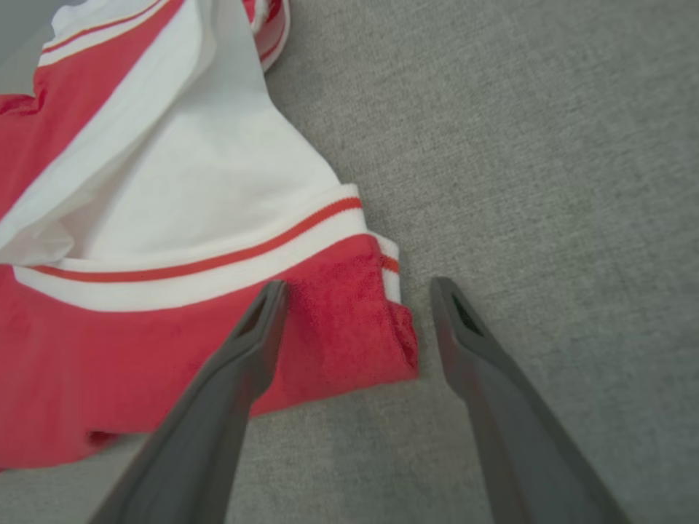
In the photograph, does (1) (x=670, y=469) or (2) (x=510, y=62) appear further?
(2) (x=510, y=62)

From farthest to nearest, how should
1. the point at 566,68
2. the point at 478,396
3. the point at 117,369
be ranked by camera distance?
the point at 117,369 > the point at 566,68 > the point at 478,396

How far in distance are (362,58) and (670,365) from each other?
0.123 meters

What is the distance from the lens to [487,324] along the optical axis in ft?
0.314

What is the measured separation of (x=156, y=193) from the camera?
11.5cm

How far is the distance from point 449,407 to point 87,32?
0.260 m

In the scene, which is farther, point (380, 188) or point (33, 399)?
point (33, 399)

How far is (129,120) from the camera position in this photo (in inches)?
4.34

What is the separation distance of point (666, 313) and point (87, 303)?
0.177m

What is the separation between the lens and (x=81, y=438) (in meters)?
0.124

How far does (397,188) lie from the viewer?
0.111 m

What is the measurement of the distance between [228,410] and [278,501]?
0.201 ft

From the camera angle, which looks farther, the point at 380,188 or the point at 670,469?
the point at 380,188

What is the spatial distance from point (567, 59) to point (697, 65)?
3.1cm

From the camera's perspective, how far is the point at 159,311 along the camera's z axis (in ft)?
0.404

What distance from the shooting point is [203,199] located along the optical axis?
113 millimetres

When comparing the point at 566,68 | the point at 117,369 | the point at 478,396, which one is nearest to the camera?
the point at 478,396

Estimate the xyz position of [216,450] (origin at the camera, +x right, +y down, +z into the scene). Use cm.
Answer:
(-2.3, 3.3, 6.2)

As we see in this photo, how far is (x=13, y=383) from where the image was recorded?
0.489 ft

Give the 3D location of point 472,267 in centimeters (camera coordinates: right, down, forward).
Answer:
(3.4, 0.1, 10.0)

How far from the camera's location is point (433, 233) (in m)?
0.105

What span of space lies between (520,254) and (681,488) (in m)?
0.061

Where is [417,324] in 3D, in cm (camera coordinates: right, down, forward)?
(1.9, 1.8, 10.3)
